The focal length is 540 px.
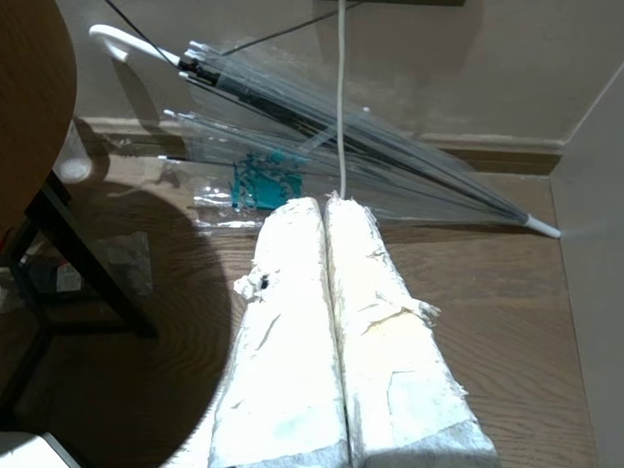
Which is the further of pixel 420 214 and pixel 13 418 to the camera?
pixel 420 214

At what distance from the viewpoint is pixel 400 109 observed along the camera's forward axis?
0.78 metres

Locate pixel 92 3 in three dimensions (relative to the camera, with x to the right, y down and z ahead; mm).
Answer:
(-256, -268, 609)

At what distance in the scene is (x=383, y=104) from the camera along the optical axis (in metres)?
0.77

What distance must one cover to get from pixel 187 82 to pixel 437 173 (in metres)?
0.37

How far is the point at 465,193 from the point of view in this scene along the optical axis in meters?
0.82

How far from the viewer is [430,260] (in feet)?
2.66

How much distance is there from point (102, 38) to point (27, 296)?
1.205ft

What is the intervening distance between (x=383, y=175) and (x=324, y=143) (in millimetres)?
100

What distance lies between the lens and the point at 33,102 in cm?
32.5

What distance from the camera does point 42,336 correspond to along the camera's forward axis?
70.4 cm

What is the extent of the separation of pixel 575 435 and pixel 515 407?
8.2 centimetres

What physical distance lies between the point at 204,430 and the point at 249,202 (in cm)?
33.1

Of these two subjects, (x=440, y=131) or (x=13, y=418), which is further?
(x=440, y=131)

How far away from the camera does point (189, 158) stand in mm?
829

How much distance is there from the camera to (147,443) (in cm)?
66.9

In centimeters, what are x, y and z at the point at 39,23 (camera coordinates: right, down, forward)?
(-17.6, -13.5, 33.4)

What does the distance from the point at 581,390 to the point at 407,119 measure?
447 mm

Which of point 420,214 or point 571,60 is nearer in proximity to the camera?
point 571,60

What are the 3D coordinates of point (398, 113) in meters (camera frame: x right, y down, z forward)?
(0.122, -0.173, 0.782)

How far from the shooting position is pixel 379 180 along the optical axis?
79.5 centimetres
